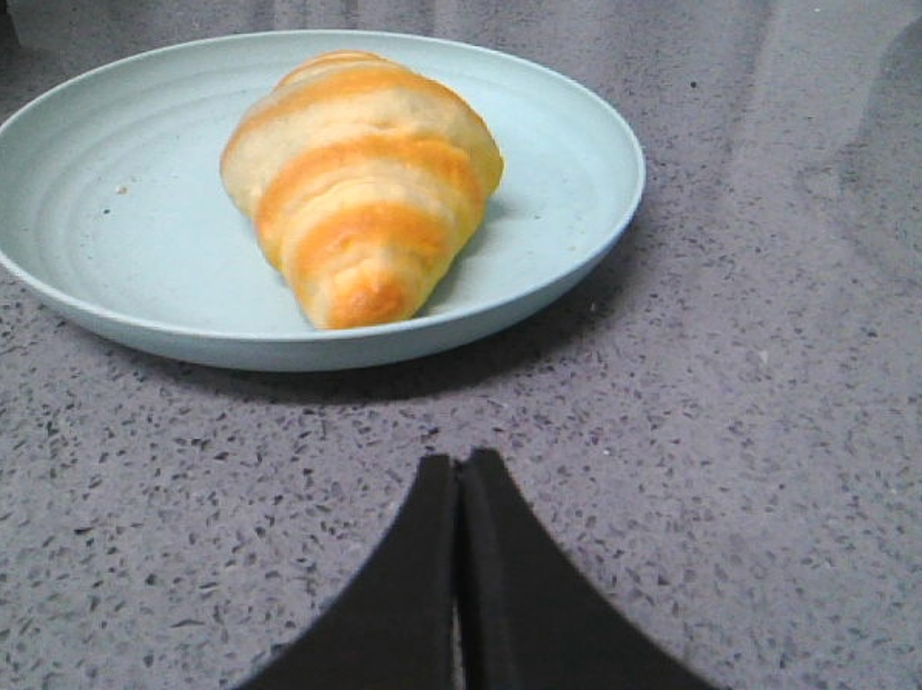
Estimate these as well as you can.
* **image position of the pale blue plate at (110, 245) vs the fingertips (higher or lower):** Higher.
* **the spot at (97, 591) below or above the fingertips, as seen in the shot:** Below.
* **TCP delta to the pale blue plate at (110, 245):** Left: 11 cm, up: 1 cm, forward: 13 cm.
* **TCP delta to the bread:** Left: 3 cm, up: 3 cm, forward: 12 cm.
